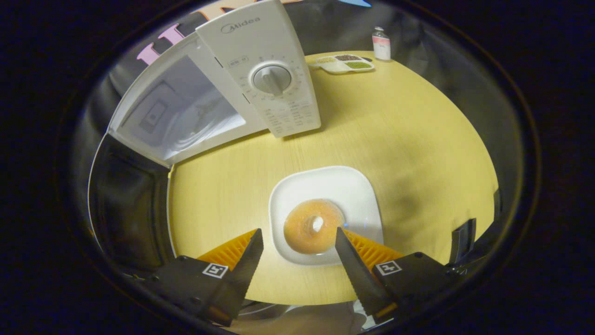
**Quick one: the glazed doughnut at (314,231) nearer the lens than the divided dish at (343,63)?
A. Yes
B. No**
A

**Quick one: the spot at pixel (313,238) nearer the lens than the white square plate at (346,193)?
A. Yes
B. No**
A

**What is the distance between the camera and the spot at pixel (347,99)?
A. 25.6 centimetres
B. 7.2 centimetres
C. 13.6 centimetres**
A

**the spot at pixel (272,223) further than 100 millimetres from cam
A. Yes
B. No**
A

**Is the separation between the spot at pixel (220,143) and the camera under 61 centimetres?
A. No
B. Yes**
B

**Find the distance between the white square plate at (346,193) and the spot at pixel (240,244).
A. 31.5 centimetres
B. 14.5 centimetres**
B

